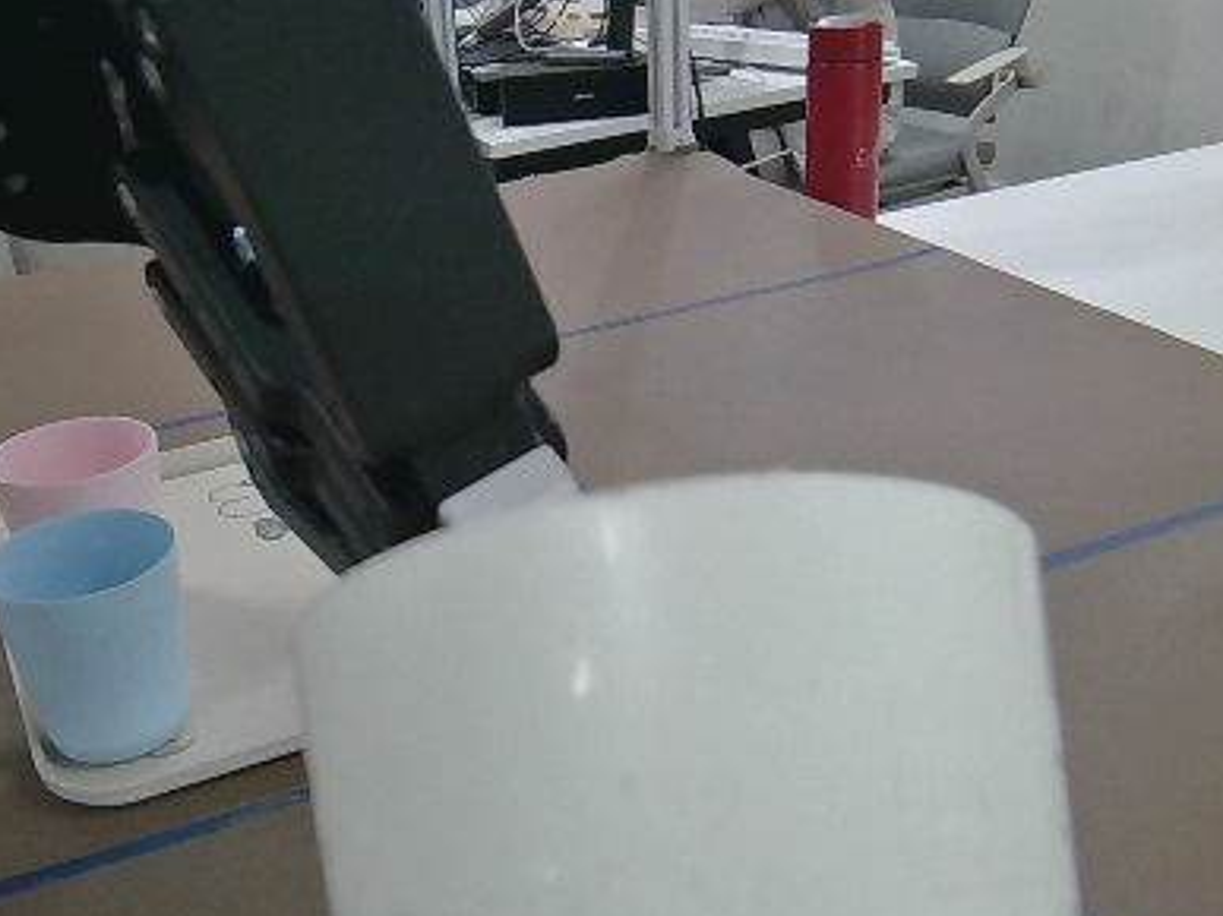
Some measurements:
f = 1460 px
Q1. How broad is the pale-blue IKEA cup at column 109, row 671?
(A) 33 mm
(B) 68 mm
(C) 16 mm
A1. B

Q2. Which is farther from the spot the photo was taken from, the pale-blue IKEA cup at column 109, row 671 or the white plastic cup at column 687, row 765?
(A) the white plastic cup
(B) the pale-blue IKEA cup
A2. B

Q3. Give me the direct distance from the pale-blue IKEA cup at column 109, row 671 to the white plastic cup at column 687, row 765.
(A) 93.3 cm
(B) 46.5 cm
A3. B

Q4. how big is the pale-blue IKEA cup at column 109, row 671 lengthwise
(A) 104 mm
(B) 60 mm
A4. A

